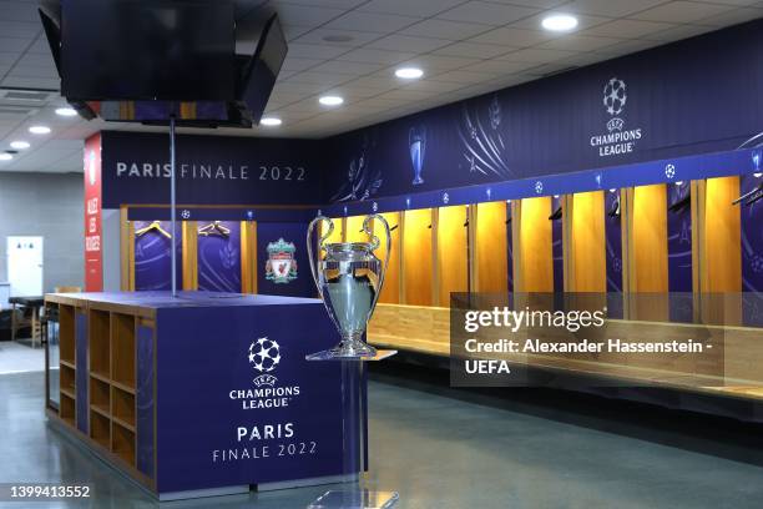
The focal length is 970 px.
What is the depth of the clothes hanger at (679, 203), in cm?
766.0
